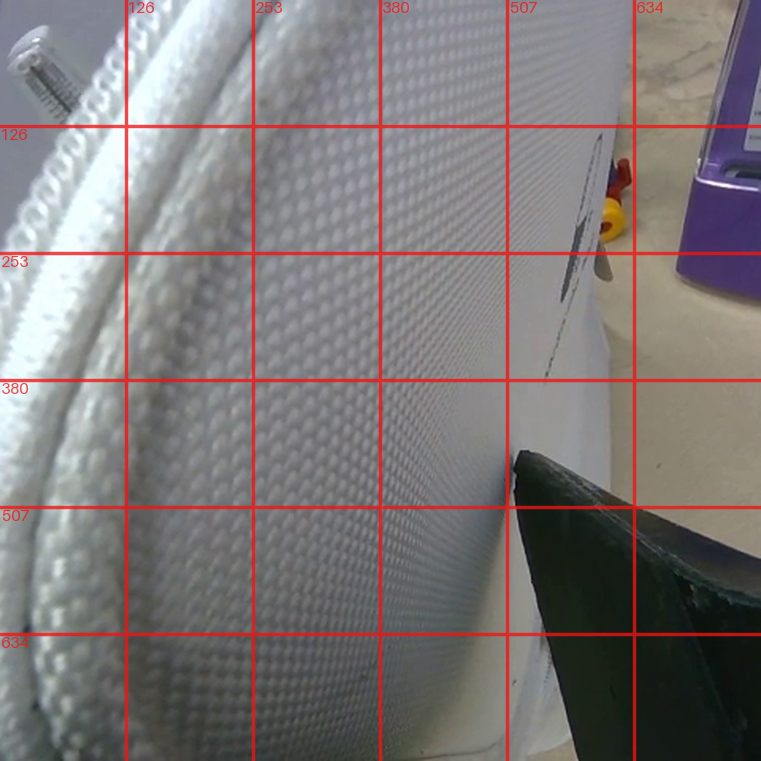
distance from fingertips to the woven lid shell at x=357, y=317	8.6cm
